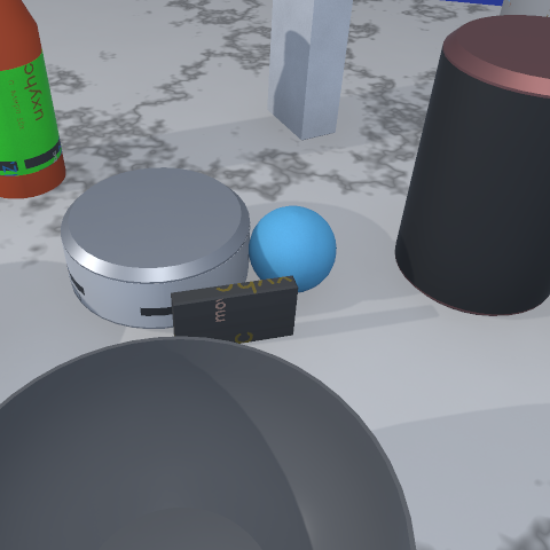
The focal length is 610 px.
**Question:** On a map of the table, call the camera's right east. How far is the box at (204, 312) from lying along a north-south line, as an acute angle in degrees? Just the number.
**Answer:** 72

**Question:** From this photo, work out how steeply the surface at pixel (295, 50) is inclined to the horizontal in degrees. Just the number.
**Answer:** 90

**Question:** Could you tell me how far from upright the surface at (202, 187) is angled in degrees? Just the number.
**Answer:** 90

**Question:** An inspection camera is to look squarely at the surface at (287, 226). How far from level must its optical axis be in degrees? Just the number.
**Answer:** 67

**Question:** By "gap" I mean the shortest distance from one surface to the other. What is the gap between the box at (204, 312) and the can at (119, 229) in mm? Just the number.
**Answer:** 5

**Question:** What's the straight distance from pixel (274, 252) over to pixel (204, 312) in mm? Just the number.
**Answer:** 42

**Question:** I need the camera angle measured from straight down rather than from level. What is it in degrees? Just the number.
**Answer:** 49

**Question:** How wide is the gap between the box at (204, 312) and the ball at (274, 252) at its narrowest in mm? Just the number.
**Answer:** 8

